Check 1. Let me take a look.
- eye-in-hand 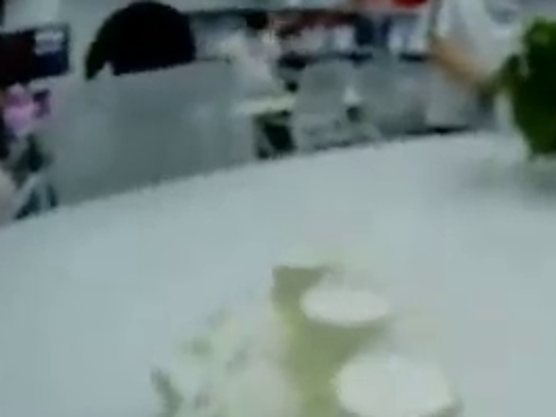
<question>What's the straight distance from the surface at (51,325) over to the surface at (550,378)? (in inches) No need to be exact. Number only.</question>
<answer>19</answer>
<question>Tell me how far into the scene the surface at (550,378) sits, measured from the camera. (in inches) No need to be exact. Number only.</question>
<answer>10</answer>
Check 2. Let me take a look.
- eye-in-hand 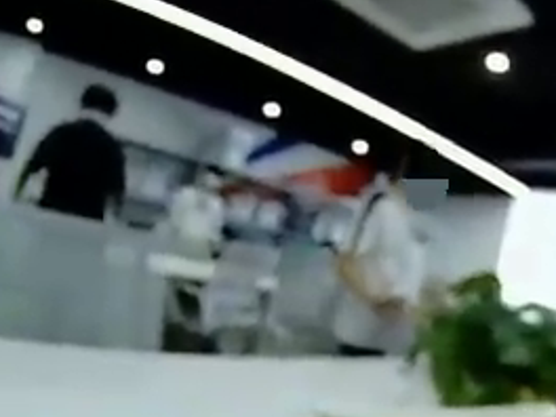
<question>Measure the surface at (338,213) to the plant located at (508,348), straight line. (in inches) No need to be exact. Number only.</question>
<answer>206</answer>
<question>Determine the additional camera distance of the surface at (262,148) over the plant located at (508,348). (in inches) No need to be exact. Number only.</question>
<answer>203</answer>
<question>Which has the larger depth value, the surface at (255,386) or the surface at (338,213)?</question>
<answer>surface at (338,213)</answer>
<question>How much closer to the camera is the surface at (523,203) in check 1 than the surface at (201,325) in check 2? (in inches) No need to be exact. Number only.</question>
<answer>81</answer>
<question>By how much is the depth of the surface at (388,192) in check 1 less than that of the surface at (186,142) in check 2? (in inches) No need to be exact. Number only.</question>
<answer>178</answer>
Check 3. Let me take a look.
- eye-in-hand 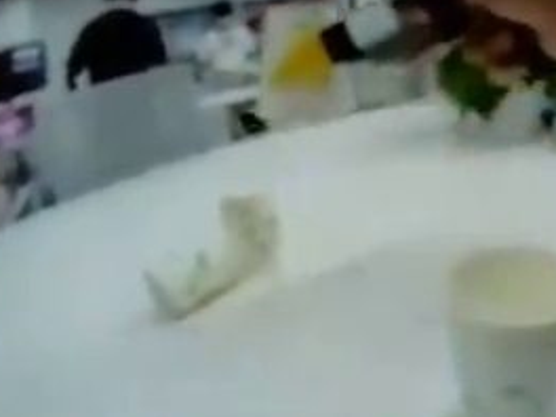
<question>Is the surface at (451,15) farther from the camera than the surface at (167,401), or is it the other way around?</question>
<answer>surface at (167,401)</answer>
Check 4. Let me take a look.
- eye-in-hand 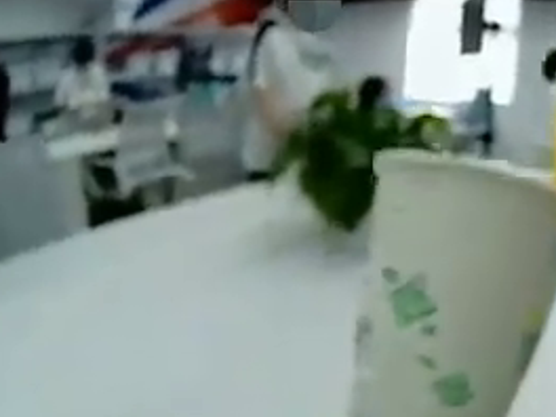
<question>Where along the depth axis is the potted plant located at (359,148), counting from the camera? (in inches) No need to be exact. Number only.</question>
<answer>29</answer>
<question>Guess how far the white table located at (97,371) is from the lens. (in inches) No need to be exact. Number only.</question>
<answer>21</answer>
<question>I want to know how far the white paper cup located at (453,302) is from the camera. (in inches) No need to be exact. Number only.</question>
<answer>4</answer>
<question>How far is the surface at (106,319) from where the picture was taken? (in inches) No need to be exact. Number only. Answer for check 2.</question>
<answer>37</answer>
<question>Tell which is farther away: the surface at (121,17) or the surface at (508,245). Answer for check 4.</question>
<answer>surface at (121,17)</answer>
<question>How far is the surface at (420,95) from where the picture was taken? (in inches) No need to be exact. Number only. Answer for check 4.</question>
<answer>215</answer>
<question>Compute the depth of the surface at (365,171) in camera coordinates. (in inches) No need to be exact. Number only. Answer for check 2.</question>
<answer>247</answer>
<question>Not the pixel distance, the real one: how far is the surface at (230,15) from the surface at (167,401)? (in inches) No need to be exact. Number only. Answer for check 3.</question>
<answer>213</answer>
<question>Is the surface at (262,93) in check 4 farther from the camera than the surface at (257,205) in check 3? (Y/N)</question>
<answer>Y.</answer>
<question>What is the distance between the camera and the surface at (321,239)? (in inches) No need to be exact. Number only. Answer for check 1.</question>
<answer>22</answer>
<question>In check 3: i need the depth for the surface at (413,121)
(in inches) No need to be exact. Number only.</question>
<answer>44</answer>
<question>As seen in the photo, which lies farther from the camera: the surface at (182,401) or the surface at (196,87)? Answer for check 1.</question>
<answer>surface at (196,87)</answer>
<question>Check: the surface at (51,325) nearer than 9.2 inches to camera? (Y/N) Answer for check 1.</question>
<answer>N.</answer>
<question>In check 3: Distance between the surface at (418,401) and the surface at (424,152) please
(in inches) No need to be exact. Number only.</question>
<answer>25</answer>
